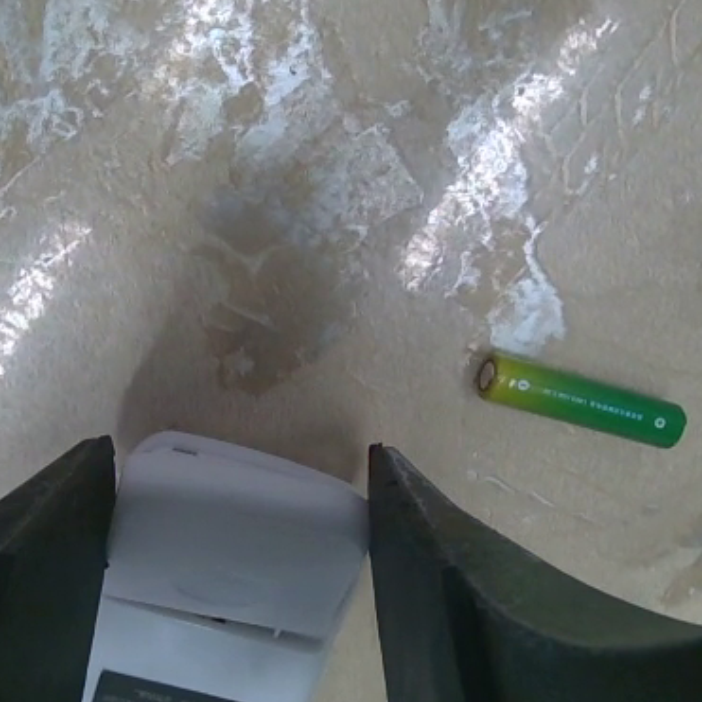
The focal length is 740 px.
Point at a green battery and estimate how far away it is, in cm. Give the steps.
Pixel: (509, 381)
Opposite edges: (480, 372), (681, 430)
Size in the image = sqrt((681 - 480)^2 + (430 - 372)^2) = 209 px
True size ≈ 4.4 cm
Depth = focal length * true size / size in the image = 740 * 4.4 / 209 = 15.6 cm
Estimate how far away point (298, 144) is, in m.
0.145
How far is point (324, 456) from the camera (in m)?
0.163
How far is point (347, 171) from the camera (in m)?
0.147
